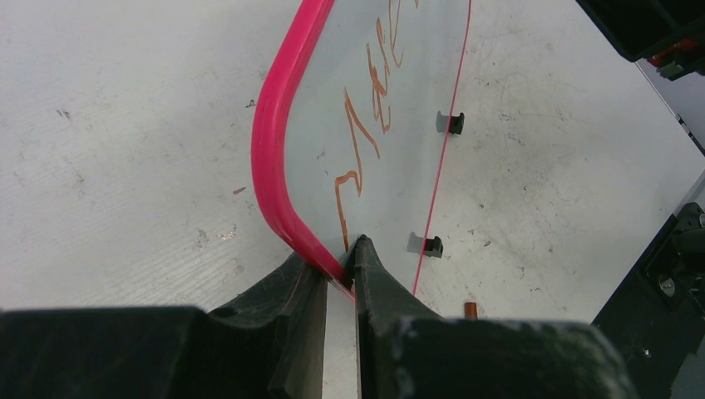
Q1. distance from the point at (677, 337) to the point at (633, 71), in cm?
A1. 44.2 centimeters.

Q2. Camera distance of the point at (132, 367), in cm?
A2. 3.1 centimeters.

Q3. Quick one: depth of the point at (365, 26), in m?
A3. 0.121 meters.

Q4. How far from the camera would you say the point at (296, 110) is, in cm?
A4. 8.7 centimeters.

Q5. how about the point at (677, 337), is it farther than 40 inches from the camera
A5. No.

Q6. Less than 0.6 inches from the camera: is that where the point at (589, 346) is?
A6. No.

